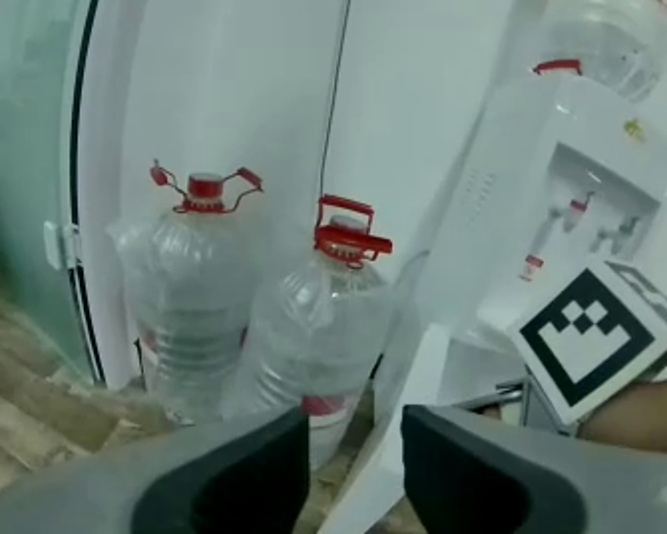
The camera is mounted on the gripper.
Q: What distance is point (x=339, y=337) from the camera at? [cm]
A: Its depth is about 45.0 cm.
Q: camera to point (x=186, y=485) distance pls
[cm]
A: Looks like 5.8 cm.
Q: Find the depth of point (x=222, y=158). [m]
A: About 0.645 m from the camera.
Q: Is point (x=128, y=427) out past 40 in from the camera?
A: no
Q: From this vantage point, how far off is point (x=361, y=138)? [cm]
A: Estimated at 60.5 cm.
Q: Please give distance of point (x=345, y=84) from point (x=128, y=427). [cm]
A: 86.8 cm
